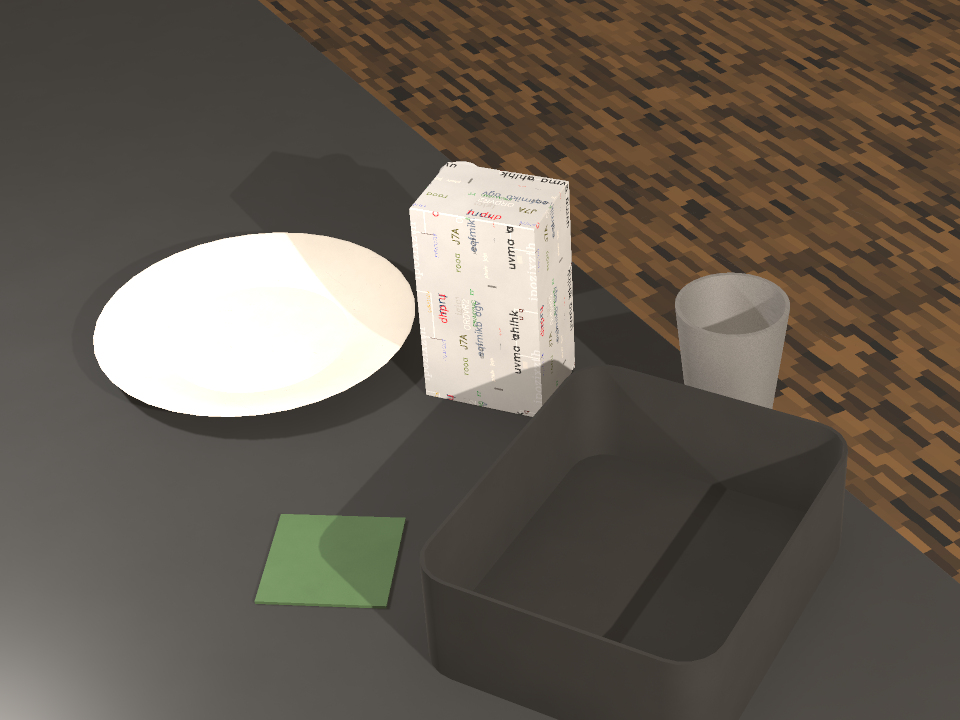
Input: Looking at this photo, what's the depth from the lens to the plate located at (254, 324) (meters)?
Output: Approximately 1.45 m.
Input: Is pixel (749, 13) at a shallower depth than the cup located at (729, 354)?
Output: No
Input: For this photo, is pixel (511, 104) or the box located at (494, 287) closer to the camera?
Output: I'd say the box located at (494, 287).
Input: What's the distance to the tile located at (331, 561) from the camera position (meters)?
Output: Estimated at 1.22 m.
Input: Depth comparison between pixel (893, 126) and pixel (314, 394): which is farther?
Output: Pixel (893, 126), by depth.
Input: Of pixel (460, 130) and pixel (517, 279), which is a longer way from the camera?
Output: The farther one is pixel (460, 130).
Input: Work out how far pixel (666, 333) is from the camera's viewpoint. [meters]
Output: That's 2.61 m.
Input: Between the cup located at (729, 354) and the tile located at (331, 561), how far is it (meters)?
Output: It comes to 0.30 m.
